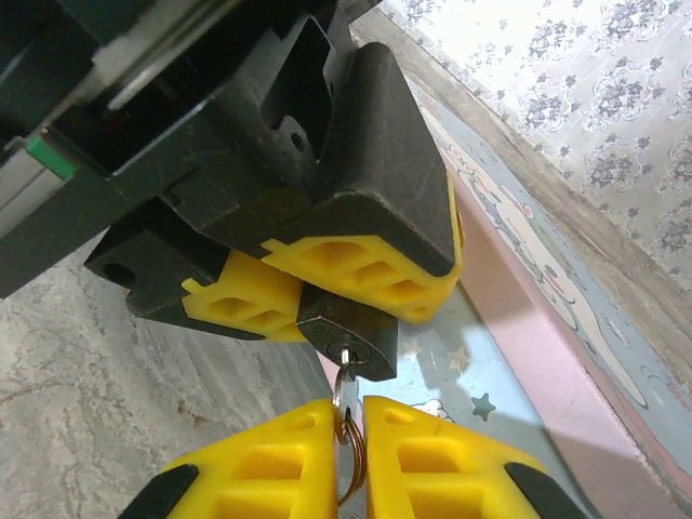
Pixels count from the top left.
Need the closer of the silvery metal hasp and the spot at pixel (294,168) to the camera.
Can't see any silvery metal hasp.
I need to know: is the small black padlock over 200 mm from the camera? Reply YES or NO.
NO.
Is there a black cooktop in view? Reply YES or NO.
NO.
is the silvery metal key nearer to camera compared to the spot at pixel (257,438)
Reply YES or NO.
NO.
